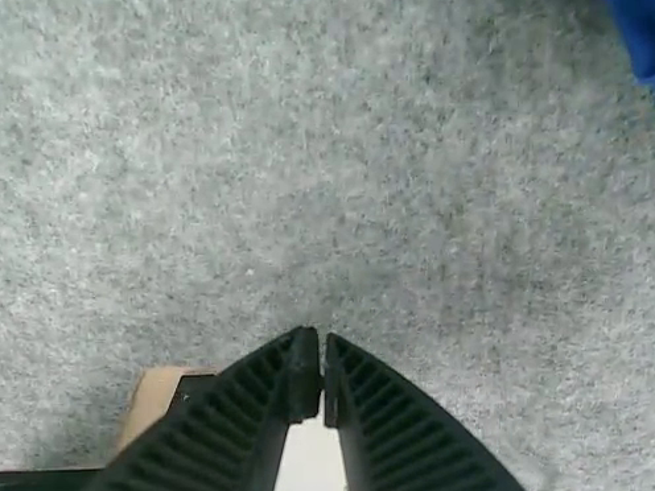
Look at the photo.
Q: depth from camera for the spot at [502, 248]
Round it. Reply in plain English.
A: That's 8 in.
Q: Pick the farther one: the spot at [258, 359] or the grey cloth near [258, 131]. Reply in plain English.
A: It would be the grey cloth near [258, 131].
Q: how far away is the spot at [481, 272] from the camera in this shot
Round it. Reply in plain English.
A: About 8 in.
